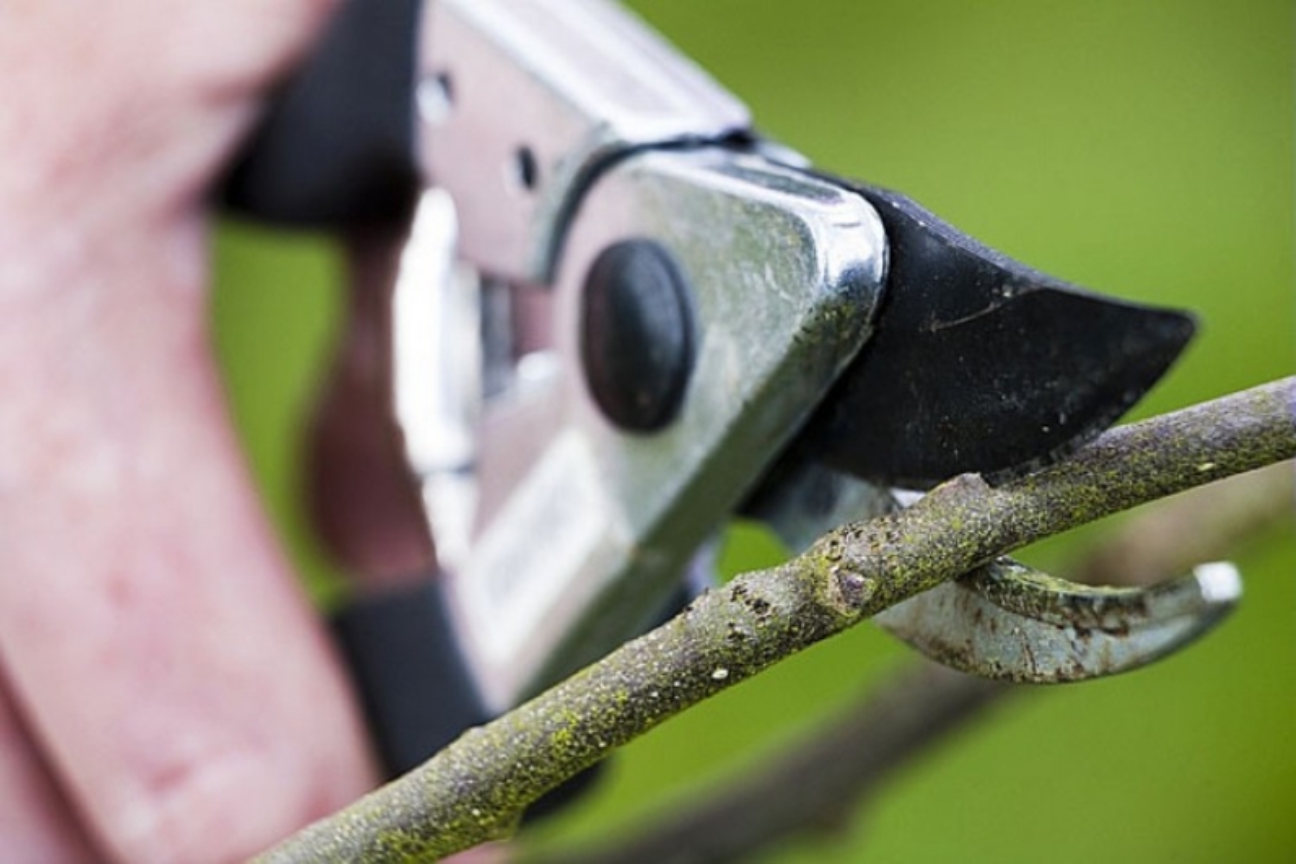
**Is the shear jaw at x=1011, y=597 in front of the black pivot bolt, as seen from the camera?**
Yes

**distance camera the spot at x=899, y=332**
26.5 cm

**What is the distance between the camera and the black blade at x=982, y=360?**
25.5 cm

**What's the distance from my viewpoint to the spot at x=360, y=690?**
37.8 cm

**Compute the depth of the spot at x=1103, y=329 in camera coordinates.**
24.1 cm

